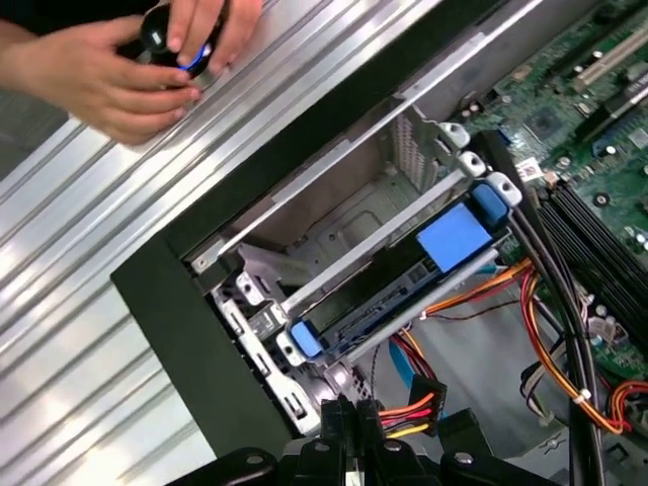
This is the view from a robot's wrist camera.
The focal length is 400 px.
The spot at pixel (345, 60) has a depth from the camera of 37.1cm.
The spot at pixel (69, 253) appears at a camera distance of 40.6cm.
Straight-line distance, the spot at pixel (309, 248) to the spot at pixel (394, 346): 14.2cm.
